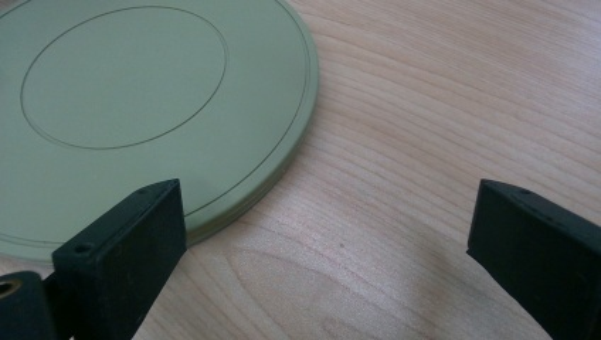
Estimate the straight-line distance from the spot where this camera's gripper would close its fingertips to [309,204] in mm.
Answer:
10

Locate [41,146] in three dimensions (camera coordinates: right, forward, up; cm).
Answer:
(-8.4, 9.9, 0.7)

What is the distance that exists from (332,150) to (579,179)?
9.9cm

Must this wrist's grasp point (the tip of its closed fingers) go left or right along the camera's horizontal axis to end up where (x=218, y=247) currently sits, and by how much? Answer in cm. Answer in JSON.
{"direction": "left", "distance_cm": 3.8}

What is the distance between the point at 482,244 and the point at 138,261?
82 mm

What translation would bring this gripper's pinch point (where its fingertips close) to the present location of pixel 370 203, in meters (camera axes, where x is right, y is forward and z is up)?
(0.018, 0.005, -0.006)

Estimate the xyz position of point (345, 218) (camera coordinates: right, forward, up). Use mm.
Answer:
(17, 115, -18)

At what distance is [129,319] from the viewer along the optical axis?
63 millimetres

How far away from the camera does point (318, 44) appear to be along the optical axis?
157 millimetres

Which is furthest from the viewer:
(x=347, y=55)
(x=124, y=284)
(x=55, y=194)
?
(x=347, y=55)

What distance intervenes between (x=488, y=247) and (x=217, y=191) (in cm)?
8.2

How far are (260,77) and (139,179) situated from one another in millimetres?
64

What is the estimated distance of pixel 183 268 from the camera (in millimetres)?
107

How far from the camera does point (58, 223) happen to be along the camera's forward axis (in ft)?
0.288

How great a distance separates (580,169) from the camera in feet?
0.406

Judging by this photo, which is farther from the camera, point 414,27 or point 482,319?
point 414,27

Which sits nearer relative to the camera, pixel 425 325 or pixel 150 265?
pixel 150 265

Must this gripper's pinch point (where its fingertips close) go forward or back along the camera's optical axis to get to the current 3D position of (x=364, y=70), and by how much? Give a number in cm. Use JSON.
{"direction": "forward", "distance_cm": 3.7}

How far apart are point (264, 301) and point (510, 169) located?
0.357 feet

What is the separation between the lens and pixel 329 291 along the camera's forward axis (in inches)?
4.06

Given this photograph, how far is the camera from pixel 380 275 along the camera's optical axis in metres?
0.105

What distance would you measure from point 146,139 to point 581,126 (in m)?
0.177

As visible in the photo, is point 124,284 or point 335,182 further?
point 335,182

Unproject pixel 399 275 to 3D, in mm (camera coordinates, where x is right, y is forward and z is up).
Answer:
(34, 105, -36)

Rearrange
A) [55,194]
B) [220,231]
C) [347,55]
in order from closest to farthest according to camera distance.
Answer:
[55,194] → [220,231] → [347,55]

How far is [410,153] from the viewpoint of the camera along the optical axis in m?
0.127

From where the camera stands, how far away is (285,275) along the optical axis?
0.346 ft
